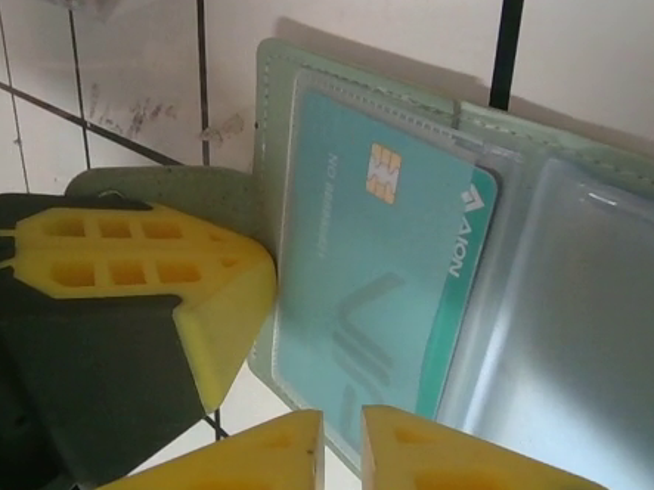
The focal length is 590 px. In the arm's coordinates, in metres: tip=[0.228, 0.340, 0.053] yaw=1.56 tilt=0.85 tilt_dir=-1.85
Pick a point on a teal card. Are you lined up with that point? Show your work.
Teal card: at (387, 219)
Going straight down, the gripper lands at: (471, 362)
Offset right in the image ≈ -0.021 m
Offset up in the image ≈ 0.026 m
Image right, in the arm's axes = (cos(yaw), sin(yaw)) = (cos(1.56), sin(1.56)) = (0.011, 1.000)
Image up, in the arm's axes = (-sin(yaw), cos(yaw)) = (-1.000, 0.011)
Move = offset right · image right + offset up · image up = -0.021 · (0.011, 1.000) + 0.026 · (-1.000, 0.011) = (-0.026, -0.021) m
New position = tip + move = (0.228, 0.340) + (-0.026, -0.021) = (0.202, 0.319) m
Distance to move = √((-0.026)² + (-0.021)²) = 0.033 m
Lined up (within 0.02 m)? 0.033 ≥ 0.02, so no
